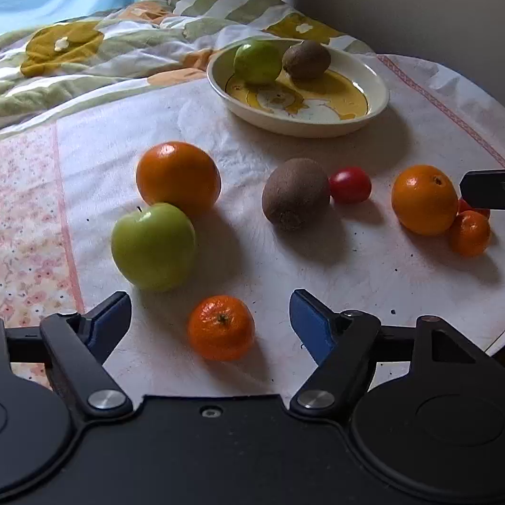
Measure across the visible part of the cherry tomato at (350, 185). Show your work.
Actual span: about 3.0 cm
Edge pixels: (348, 167), (353, 204)
Span in pixels = sqrt((353 - 348)^2 + (204 - 167)^2) = 37 px
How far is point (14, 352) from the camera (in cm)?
8.7
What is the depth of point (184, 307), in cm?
22.6
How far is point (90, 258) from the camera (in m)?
0.252
